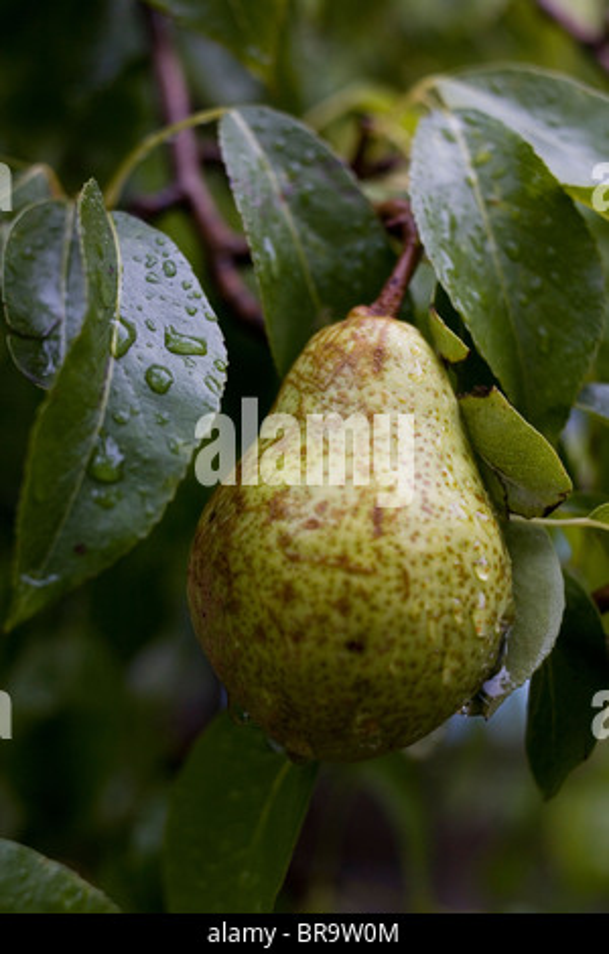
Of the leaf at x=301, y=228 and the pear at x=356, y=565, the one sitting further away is the leaf.
